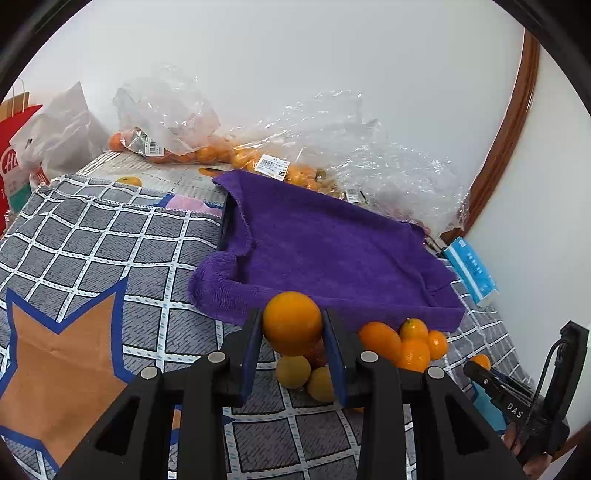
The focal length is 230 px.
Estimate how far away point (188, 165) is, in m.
0.33
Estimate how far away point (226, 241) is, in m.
0.20
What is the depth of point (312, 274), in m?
0.23
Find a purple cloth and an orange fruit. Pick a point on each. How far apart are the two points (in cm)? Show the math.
Purple cloth: at (362, 264), depth ≈ 28.7 cm
Orange fruit: at (292, 319), depth ≈ 10.3 cm
Difference across the image ≈ 9.3 cm
Depth difference = 28.7 − 10.3 = 18.4 cm
Total distance = √(difference across the image² + depth difference²) = √(9.3² + 18.4²) = 20.6 cm
